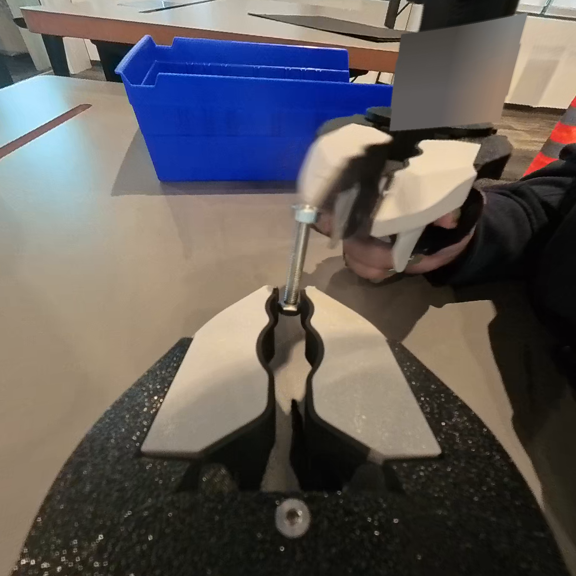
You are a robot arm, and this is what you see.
<question>Which of the spot at (538, 234) and the spot at (550, 482) is the camera farther from?</question>
<answer>The spot at (538, 234)</answer>
<question>Which is nearest the camera out of the spot at (18, 409) and the spot at (495, 457)?</question>
<answer>The spot at (495, 457)</answer>
<question>Report the depth value at the spot at (153, 79).</question>
<answer>Roughly 41.2 centimetres</answer>
<question>Which one is more distant from the lens: the spot at (572, 374) or the spot at (118, 235)?</question>
<answer>The spot at (118, 235)</answer>
<question>What's the spatial distance between the spot at (495, 457) and the spot at (18, 409)?</question>
<answer>Roughly 21.7 centimetres</answer>
<question>Taking depth into account, what's the distance between the spot at (153, 79) and the spot at (538, 234)?</question>
<answer>Roughly 47.5 centimetres</answer>
